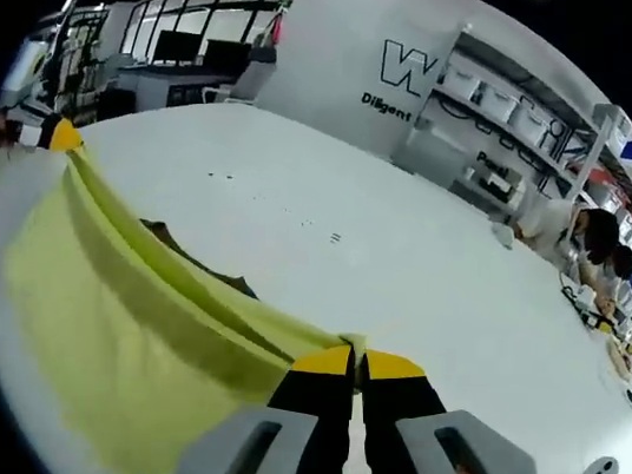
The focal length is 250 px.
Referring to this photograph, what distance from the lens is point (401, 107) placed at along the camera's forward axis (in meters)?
2.09

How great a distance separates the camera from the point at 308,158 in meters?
0.57

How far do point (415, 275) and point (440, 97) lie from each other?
2313 mm

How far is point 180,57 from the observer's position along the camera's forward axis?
1.95 m

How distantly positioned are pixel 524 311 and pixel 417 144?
153.6cm

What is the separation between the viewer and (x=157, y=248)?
159 mm

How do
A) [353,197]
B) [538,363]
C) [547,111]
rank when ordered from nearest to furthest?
[538,363], [353,197], [547,111]

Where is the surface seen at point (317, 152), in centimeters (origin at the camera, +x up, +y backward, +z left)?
(22.3, -63.7, -0.1)

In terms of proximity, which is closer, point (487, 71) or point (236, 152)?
point (236, 152)

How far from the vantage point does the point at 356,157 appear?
740 mm

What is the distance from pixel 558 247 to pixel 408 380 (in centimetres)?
135.2

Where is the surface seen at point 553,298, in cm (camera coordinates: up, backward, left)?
(-17.8, -43.2, -64.0)

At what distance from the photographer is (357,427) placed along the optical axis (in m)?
0.15

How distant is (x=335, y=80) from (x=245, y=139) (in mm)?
2130

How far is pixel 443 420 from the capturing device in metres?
0.05

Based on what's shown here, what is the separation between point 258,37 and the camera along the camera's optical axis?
6.082 feet

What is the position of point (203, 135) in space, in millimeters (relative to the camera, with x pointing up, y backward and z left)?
(234, -509, 272)

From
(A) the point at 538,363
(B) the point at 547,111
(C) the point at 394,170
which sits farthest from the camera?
(B) the point at 547,111

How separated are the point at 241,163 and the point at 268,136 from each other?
23.2 cm

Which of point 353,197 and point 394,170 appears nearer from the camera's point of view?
point 353,197

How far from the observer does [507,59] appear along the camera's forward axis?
111.1 cm

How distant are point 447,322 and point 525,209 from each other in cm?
123.0
